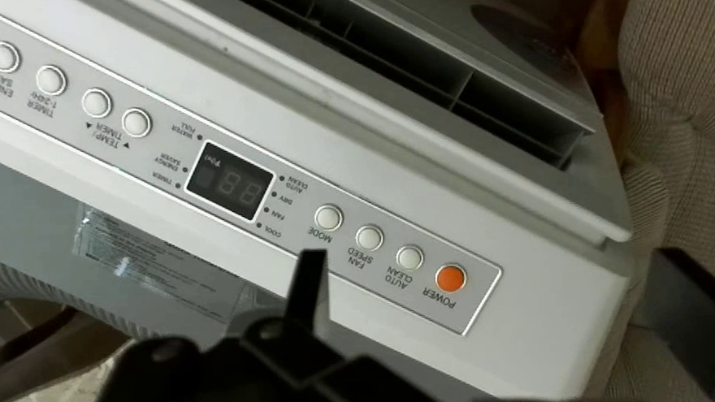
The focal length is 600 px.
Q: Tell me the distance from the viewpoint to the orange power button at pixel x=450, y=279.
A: 33.6 centimetres
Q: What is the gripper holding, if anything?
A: The gripper isn't holding anything.
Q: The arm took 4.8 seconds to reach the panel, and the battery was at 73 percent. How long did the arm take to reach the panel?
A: 4.8 seconds
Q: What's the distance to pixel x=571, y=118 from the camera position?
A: 38.2 centimetres
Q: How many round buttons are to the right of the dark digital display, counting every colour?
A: Four buttons
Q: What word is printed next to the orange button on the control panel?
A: Power
